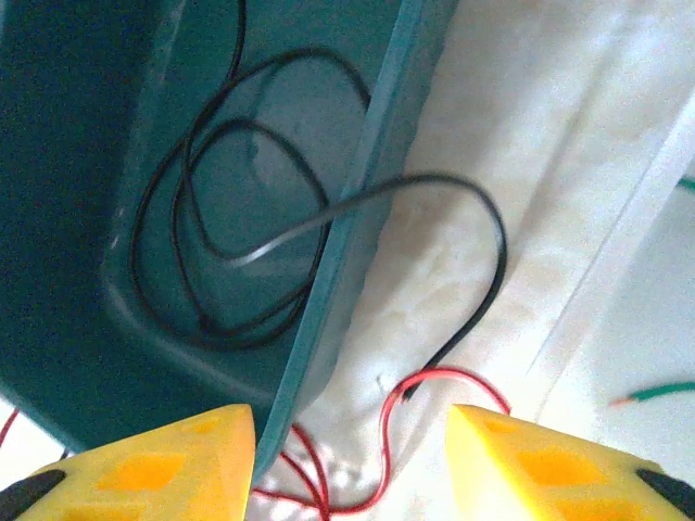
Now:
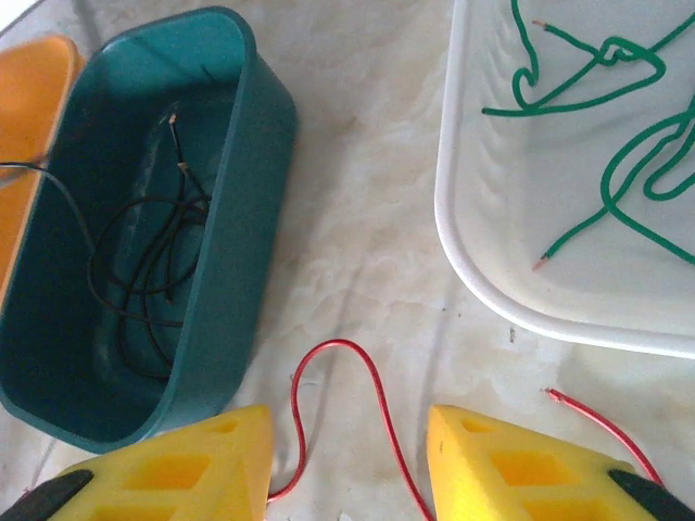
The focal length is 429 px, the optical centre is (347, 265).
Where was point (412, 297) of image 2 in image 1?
[588, 320]
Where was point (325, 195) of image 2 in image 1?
[467, 123]
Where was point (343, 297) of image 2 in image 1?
[475, 292]
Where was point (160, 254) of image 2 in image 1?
[186, 156]
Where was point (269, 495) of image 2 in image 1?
[334, 506]
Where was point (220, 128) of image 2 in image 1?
out of view
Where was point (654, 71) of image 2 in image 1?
out of view
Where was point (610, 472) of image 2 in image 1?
on the gripper
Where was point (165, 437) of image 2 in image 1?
on the gripper
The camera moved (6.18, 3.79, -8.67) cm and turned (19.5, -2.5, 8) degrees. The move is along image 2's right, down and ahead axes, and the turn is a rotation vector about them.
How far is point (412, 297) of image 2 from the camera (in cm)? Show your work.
Match in image 1: (588, 320)
Lens distortion: small
Corrected for the turn = (588, 320) rotated by (-19.5, 2.5, -8) degrees = (655, 443)
Shift in x = 655 - 412 = 243 px
Pixels from centre = 655 - 347 = 308 px
Depth = (focal length * move right - pixels from centre * move ahead) / shift = (429 * 6.18 - 308 * (-8.67)) / 243 = (2651.22 - (-2670.36)) / 243 = 5321.58 / 243 = 21.9 cm
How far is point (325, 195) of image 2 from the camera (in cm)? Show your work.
Match in image 1: (467, 123)
Lens distortion: small
Corrected for the turn = (467, 123) rotated by (-19.5, 2.5, -8) degrees = (470, 257)
Shift in x = 470 - 325 = 145 px
Pixels from centre = 470 - 347 = 123 px
Depth = (focal length * move right - pixels from centre * move ahead) / shift = (429 * 6.18 - 123 * (-8.67)) / 145 = (2651.22 - (-1066.41)) / 145 = 3717.63 / 145 = 25.6 cm
